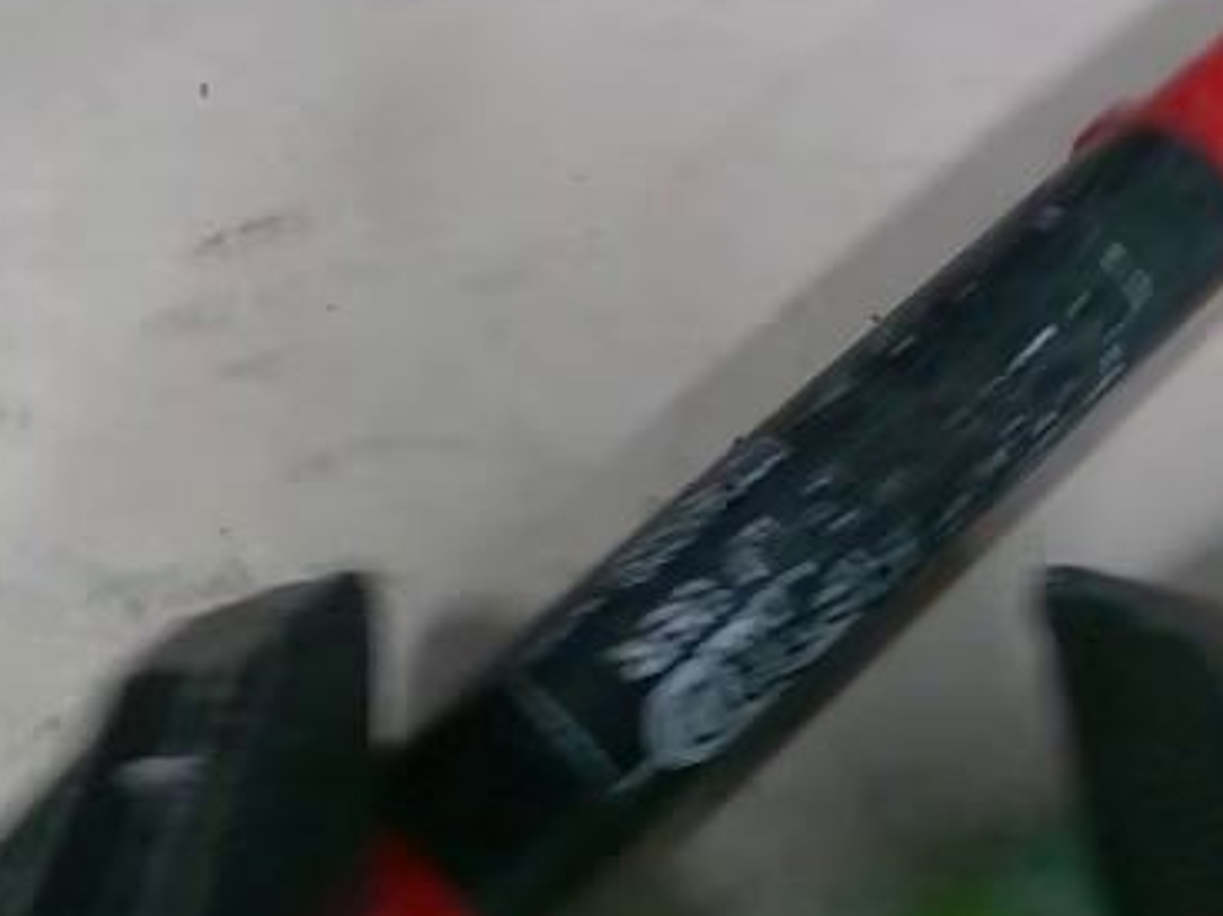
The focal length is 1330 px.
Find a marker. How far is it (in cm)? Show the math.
Pixel: (681, 664)
Edges: (821, 373), (964, 535)
Size in the image = √((964 - 821)² + (535 - 373)²) = 216 px
Physical size ≈ 1.7 cm
Distance = focal length · physical size / size in the image = 1330 · 1.7 / 216 = 10.5 cm
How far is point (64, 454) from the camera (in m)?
0.125
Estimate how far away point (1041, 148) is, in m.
0.129
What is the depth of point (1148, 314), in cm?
11.0
